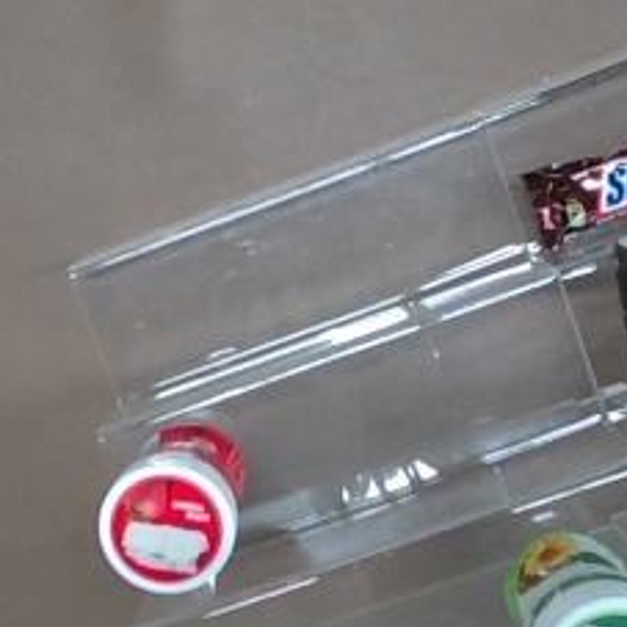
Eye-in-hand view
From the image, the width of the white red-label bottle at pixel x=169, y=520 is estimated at 2.0 inches.
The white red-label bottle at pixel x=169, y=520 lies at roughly 16.6 inches from the camera.
